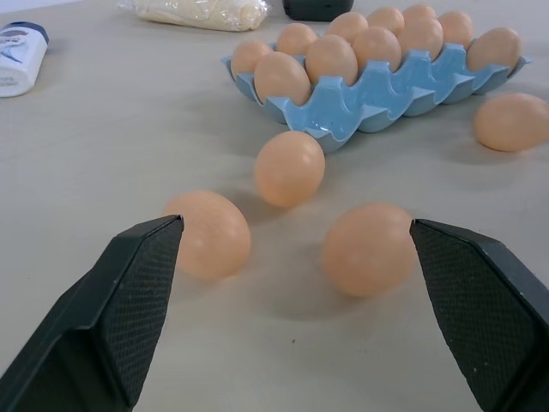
The spot at pixel (x=450, y=163) has a depth from the camera of 22.5 centimeters.
Seen from the camera, the spot at pixel (x=161, y=280) lies at a depth of 8.3 centimeters.
The spot at pixel (x=443, y=292) has a depth from the camera of 8.4 centimeters.
The depth of the spot at pixel (x=164, y=227) is 8.7 centimeters.
